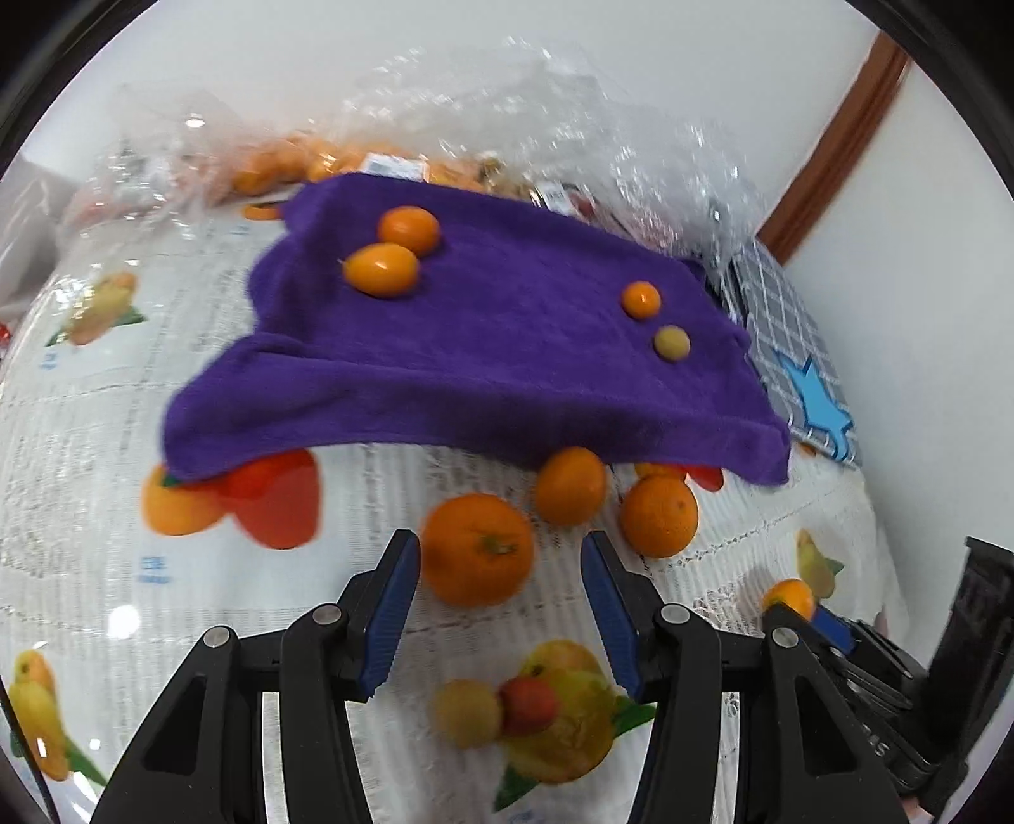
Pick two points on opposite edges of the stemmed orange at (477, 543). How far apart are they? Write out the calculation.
Physical size ≈ 4.0 cm
Edge pixels: (475, 493), (481, 607)
Size in pixels = √((481 − 475)² + (607 − 493)²) = 114 px
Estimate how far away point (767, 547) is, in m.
0.217
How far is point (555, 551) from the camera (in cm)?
16.9
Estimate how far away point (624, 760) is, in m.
0.120
